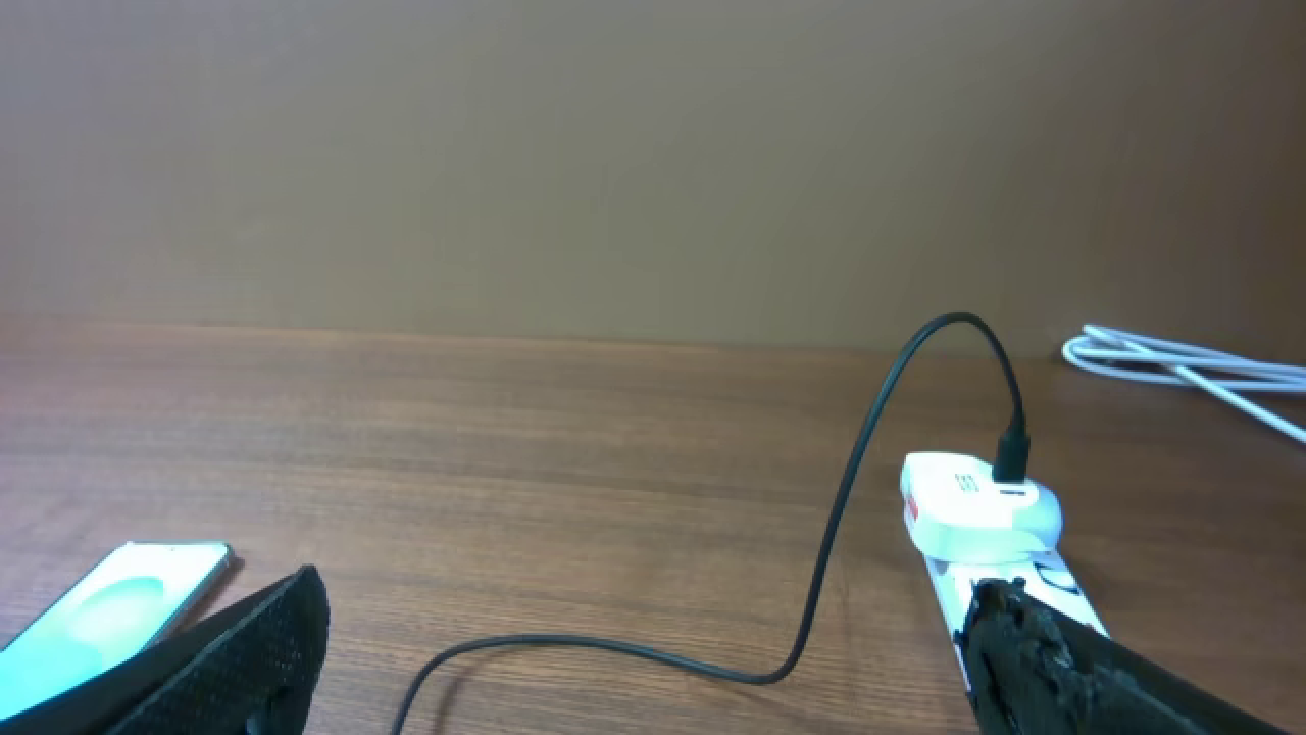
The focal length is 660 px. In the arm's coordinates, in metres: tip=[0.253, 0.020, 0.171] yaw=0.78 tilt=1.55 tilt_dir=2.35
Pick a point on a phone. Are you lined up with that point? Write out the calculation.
Phone: at (147, 582)
Going straight down, the gripper lands: below the image
Error right in the image ≈ -0.261 m
Error up in the image ≈ 0.188 m
Image right, in the arm's axes = (cos(yaw), sin(yaw)) = (cos(0.78), sin(0.78)) = (0.711, 0.703)
Image up, in the arm's axes = (-sin(yaw), cos(yaw)) = (-0.703, 0.711)
Move = error right * image right + error up * image up = -0.261 * (0.711, 0.703) + 0.188 * (-0.703, 0.711) = (-0.318, -0.050) m
Target = tip + move = (0.253, 0.020) + (-0.318, -0.050) = (-0.065, -0.030) m
Length of the move = sqrt((-0.318)^2 + (-0.050)^2) = 0.322 m
Lined up (within 0.02 m)? 0.322 >= 0.02, so no
